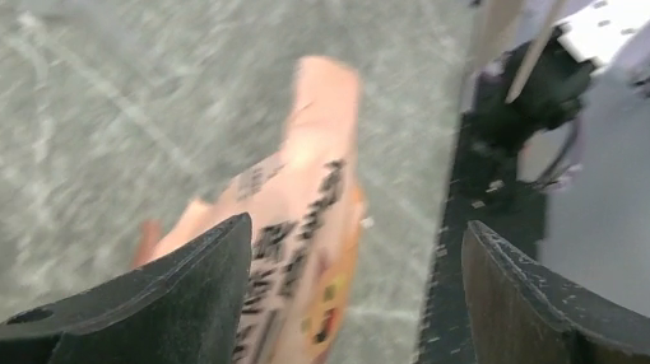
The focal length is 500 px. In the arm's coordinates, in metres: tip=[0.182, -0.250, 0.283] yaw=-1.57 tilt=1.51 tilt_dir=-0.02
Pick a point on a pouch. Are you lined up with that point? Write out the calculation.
Pouch: at (289, 282)
Going straight down, the gripper lands at: (282, 339)
Offset right in the image ≈ -0.002 m
Offset up in the image ≈ 0.021 m
Image right, in the arm's axes = (cos(yaw), sin(yaw)) = (cos(-1.57), sin(-1.57)) = (0.001, -1.000)
Image up, in the arm's axes = (-sin(yaw), cos(yaw)) = (1.000, 0.001)
Move = offset right × image right + offset up × image up = -0.002 × (0.001, -1.000) + 0.021 × (1.000, 0.001) = (0.021, 0.002) m
Target = tip + move = (0.182, -0.250) + (0.021, 0.002) = (0.203, -0.248) m
Distance to move = √(0.021² + 0.002²) = 0.021 m
Lined up (within 0.02 m)? 0.021 ≥ 0.02, so no
